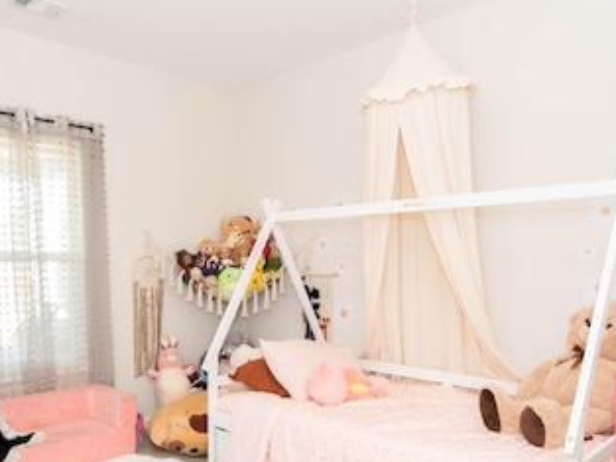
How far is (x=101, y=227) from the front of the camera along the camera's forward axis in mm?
3674

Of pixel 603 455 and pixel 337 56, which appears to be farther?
pixel 337 56

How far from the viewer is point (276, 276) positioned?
411 centimetres

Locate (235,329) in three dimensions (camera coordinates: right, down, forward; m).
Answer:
(-0.58, 0.77, 4.46)

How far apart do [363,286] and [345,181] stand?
28.2 inches

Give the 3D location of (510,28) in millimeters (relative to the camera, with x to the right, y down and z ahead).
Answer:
(1046, -1059, 3359)

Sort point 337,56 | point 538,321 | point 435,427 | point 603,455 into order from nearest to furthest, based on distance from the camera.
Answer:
point 603,455, point 435,427, point 538,321, point 337,56

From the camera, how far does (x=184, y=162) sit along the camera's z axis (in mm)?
4355

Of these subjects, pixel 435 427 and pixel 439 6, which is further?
pixel 439 6

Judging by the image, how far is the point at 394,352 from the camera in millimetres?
3527

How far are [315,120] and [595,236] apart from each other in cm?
195

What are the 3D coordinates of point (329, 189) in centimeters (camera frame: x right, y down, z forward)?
(13, -28, 414)

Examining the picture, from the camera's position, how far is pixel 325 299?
4.14 meters

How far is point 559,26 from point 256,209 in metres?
2.32

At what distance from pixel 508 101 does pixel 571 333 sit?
1.29m

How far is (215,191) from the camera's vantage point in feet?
15.0

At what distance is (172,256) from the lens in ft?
13.7

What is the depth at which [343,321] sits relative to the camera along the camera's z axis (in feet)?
13.3

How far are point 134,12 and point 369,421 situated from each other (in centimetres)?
251

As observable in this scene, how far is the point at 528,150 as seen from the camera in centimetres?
329

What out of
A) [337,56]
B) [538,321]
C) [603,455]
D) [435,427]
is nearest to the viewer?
[603,455]

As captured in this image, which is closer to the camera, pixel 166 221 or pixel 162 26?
pixel 162 26

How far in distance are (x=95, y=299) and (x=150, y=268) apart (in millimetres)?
532
